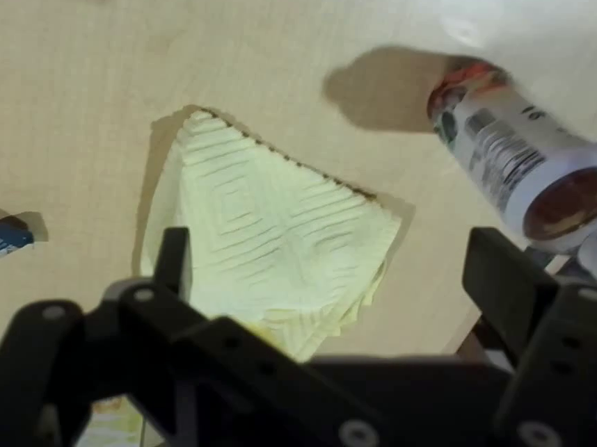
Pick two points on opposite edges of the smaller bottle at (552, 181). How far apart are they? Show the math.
Physical size: about 6.2 cm
Endpoints: (516, 230), (584, 139)
Size in pixels = sqrt((584 - 516)^2 + (230 - 139)^2) = 114 px
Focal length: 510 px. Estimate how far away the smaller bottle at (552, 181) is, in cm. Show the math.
Depth = focal length * physical size / size in pixels = 510 * 6.2 / 114 = 27.7 cm
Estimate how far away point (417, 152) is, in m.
0.445
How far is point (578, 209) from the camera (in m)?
0.274
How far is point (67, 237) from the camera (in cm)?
48.0
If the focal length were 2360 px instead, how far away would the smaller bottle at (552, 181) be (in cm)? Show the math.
Depth = focal length * physical size / size in pixels = 2360 * 6.2 / 114 = 128.4 cm
